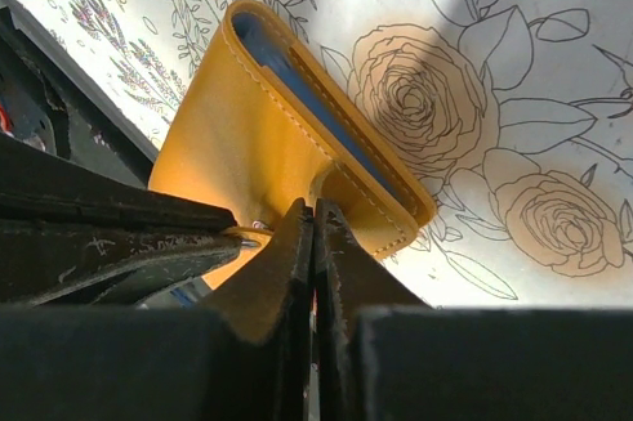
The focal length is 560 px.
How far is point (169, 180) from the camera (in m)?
0.191
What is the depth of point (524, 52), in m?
0.106
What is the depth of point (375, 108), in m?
0.140
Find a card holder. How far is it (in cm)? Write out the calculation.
Pixel: (273, 142)
Opposite edges: (188, 89), (418, 183)
Size in pixels = √((418 − 188)² + (183 − 89)²) = 248 px
Physical size ≈ 7.1 cm
Depth = focal length × physical size / size in pixels = 560 × 7.1 / 248 = 16.0 cm
